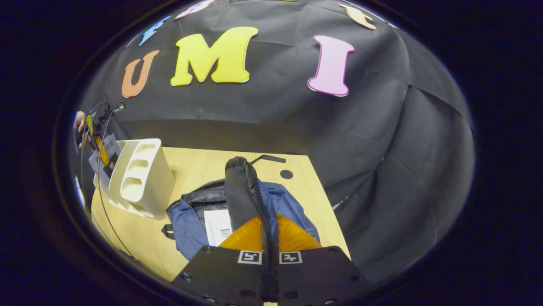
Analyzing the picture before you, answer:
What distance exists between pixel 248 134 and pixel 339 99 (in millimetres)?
418

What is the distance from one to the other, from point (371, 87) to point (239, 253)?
2.310 ft

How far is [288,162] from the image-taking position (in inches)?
25.72

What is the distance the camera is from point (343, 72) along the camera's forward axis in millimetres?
361

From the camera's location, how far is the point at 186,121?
0.520 m

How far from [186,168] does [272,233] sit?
22.08 inches

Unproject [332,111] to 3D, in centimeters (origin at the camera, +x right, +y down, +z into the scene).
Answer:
(26.1, -25.4, 49.1)

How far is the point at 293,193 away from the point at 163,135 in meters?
0.712

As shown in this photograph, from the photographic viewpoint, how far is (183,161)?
56.4 centimetres

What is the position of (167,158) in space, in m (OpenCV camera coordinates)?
(-0.508, -0.046, 0.564)

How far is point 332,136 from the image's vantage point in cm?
57.4

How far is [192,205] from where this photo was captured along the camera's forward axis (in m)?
0.337

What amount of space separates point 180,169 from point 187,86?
1.341ft

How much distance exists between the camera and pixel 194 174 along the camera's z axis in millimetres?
513

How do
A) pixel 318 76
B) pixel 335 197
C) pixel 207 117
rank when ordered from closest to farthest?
pixel 318 76 < pixel 207 117 < pixel 335 197

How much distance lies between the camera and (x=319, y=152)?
0.647m

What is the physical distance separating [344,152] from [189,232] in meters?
0.715

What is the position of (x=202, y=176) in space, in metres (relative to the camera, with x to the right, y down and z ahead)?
(-0.265, 0.044, 0.513)

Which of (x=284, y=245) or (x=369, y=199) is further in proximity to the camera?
(x=369, y=199)

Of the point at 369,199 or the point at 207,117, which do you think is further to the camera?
the point at 369,199

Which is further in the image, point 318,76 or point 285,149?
point 285,149

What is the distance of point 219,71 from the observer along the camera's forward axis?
0.386 m

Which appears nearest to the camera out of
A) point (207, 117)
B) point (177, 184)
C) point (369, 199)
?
point (177, 184)
